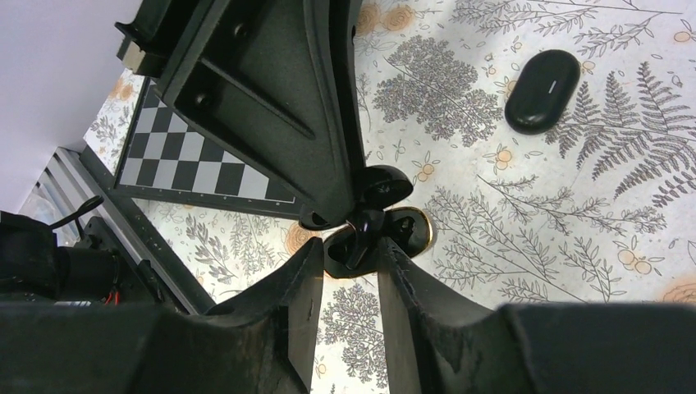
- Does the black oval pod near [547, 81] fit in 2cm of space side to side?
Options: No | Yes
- No
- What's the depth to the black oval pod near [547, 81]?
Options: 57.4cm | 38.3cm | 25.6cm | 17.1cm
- 25.6cm
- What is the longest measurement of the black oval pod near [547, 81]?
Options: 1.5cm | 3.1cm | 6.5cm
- 6.5cm
